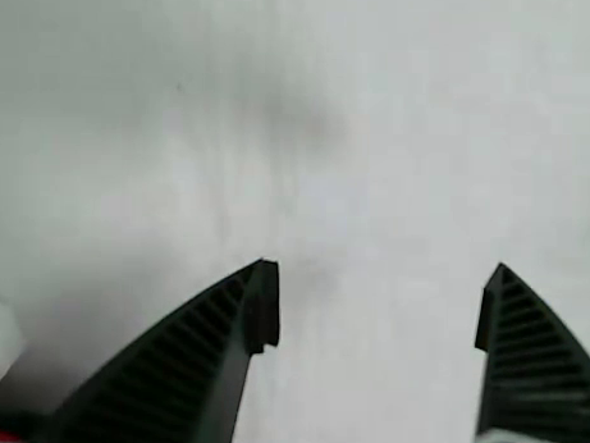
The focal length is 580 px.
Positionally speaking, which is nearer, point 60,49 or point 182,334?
point 182,334

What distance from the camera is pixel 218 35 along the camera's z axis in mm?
145

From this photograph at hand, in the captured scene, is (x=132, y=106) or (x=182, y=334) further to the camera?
(x=132, y=106)

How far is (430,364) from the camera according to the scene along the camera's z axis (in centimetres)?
18.7

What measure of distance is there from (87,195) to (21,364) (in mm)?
66

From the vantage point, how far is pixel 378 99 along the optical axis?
15.1cm

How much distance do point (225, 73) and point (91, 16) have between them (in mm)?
36

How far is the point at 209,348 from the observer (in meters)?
0.102

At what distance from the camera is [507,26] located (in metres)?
0.143

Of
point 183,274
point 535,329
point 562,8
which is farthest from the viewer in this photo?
point 183,274

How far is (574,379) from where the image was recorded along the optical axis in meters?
0.090

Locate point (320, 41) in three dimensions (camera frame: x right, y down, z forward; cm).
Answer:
(0.7, -4.6, 14.5)

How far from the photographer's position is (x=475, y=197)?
0.162 m

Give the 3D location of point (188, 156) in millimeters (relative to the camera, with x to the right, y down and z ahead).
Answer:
(-29, -18, 159)

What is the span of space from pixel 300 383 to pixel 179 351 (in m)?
0.099

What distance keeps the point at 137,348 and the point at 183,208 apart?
0.236ft

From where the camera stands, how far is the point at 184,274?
0.174 m

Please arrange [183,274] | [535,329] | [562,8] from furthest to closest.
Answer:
[183,274]
[562,8]
[535,329]

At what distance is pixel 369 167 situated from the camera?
0.159 m

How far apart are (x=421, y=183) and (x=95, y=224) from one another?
3.70 inches

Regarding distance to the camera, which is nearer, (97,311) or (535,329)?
(535,329)

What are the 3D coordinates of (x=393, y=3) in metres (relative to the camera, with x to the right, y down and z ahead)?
(0.024, -0.054, 0.141)

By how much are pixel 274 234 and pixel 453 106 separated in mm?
61
